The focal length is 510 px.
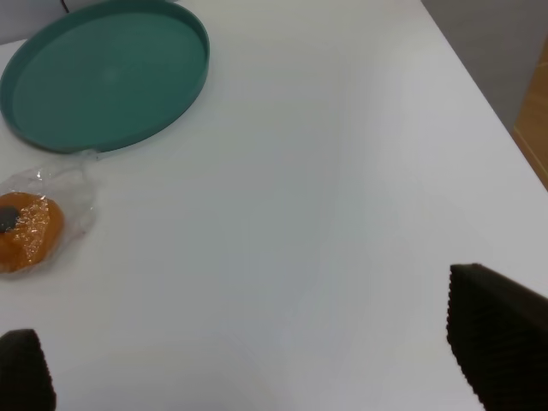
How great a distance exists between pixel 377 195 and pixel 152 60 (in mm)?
293

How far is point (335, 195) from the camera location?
0.42 meters

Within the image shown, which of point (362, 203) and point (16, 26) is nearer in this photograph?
point (362, 203)

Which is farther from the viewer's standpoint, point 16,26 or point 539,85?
point 539,85

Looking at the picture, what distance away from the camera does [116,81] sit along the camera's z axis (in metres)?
0.54

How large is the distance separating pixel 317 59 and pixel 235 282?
0.868 ft

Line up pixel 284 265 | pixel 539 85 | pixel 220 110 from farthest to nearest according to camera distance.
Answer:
pixel 539 85
pixel 220 110
pixel 284 265

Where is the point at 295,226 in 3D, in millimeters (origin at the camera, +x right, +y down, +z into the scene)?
(19, 14, 410)

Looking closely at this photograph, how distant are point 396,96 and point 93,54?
1.089 feet

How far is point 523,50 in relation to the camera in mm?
819

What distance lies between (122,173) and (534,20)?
657 mm

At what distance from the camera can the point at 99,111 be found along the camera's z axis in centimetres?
51.8

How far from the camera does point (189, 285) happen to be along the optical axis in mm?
389

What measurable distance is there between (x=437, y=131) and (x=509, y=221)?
0.10 meters

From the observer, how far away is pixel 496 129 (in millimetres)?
446

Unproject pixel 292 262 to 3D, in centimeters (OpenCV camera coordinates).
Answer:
(1.5, 4.1, 39.0)

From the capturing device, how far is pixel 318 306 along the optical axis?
36.6 centimetres

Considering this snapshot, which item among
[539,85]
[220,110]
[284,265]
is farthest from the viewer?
[539,85]

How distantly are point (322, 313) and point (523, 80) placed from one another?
71.1cm

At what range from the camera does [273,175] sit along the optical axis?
44.5 cm

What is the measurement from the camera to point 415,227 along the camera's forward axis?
1.299 feet

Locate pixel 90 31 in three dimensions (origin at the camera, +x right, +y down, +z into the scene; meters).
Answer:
(-0.208, -0.203, 0.595)
